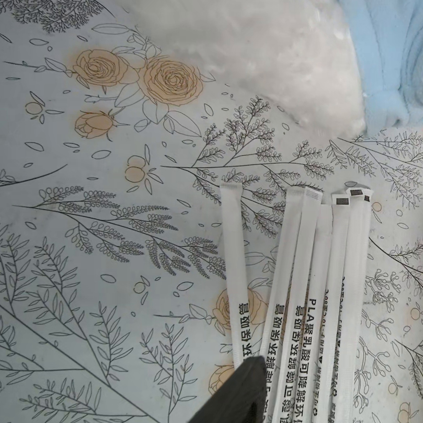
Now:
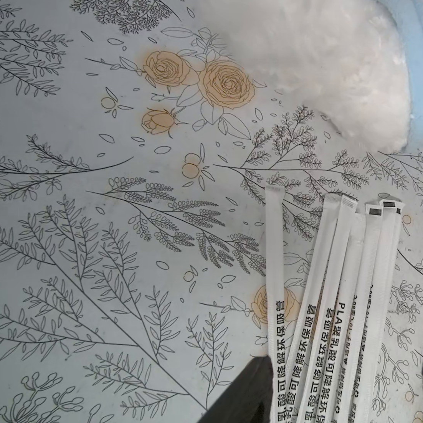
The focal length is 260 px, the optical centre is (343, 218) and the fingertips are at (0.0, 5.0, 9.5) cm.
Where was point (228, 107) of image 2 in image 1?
[174, 104]
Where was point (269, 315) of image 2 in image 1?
[232, 320]
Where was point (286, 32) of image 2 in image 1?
out of view
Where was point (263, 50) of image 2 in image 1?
[173, 23]
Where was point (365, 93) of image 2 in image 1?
[306, 70]
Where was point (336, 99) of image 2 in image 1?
[276, 79]
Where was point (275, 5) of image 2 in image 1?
out of view
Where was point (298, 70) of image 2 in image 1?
[221, 46]
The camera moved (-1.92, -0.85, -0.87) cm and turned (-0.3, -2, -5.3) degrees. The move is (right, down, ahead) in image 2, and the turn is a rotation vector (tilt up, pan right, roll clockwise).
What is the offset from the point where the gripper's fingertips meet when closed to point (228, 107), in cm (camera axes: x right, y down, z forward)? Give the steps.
Match in image 1: (174, 104)
Lens distortion: small
Without the rotation = (174, 104) rotated by (0.3, 2, 5.3) degrees = (197, 90)
Disparity in x = 197 − 228 = -31 px
Pixels from centre = 197 − 343 = -146 px
Depth = (focal length × move right − pixels from centre × move ahead) ÷ disparity = (260 × (-1.92) − (-146) × (-0.87)) ÷ (-31) = (-499.2 − 127.02) ÷ (-31) = -626.22 ÷ (-31) = 20.2 cm
Right of the camera ≈ -9.0 cm
Down from the camera ≈ -8.1 cm
Offset = (right, down, depth) − fingertips = (-9.0, -8.1, 20.2) − (0.0, 5.0, 9.5) = (-9.0, -13.1, 10.7) cm
Would closing now pinch that exact spot? no
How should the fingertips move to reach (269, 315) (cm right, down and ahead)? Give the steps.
Match in image 1: (232, 320)
Lens distortion: small
Without the rotation = (232, 320) rotated by (0.3, 2, 5.3) degrees = (234, 307)
Disparity in x = 234 − 269 = -35 px
Pixels from centre = 234 − 343 = -109 px
Depth = (focal length × move right − pixels from centre × move ahead) ÷ disparity = (260 × (-1.92) − (-109) × (-0.87)) ÷ (-35) = (-499.2 − 94.83) ÷ (-35) = -594.03 ÷ (-35) = 17.0 cm
Right of the camera ≈ -4.9 cm
Down from the camera ≈ 6.0 cm
Offset = (right, down, depth) − fingertips = (-4.9, 6.0, 17.0) − (0.0, 5.0, 9.5) = (-4.9, 1.0, 7.5) cm
Would closing now pinch that exact spot? no
